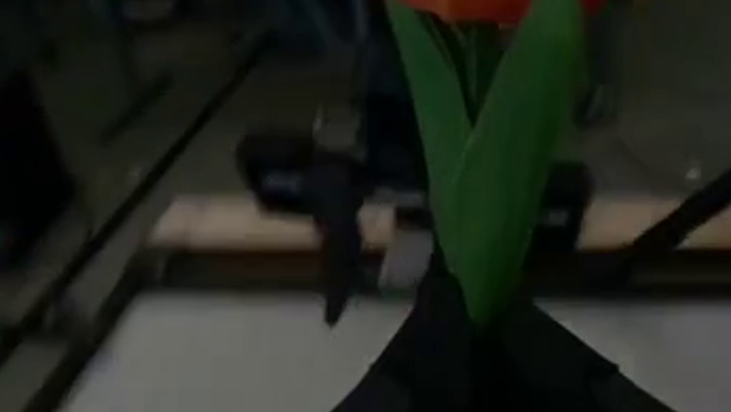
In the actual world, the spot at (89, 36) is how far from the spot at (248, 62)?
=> 1.35 meters
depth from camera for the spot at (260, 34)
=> 4.04 meters
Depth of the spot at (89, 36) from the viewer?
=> 4.47 meters
